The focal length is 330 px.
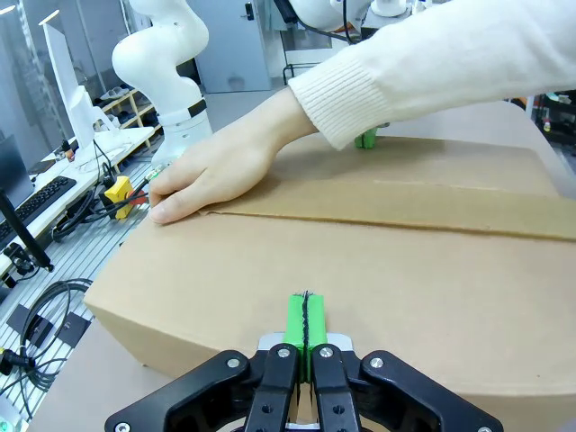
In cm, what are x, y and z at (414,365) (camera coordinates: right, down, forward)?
(5.5, 6.2, 12.6)

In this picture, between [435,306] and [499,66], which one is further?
[499,66]

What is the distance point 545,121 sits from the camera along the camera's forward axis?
5.965 ft

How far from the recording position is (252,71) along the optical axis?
343.0cm

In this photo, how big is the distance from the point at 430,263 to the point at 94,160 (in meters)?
1.028

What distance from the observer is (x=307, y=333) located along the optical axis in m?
0.119

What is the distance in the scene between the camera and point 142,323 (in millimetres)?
175

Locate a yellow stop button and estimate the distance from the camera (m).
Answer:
(118, 191), 0.693 m

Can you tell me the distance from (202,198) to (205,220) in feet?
0.054

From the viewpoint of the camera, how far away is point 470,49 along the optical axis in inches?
7.04

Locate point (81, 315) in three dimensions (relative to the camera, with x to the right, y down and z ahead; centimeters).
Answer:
(-39.0, 17.2, 51.0)

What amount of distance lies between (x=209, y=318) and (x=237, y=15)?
11.994 feet

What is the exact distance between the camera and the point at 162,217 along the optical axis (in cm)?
24.4

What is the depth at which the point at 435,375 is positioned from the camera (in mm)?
120

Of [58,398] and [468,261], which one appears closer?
[468,261]

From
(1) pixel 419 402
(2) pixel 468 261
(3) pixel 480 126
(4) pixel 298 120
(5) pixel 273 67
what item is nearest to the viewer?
(1) pixel 419 402

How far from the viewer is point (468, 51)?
18.0cm

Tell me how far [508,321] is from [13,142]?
123.7cm
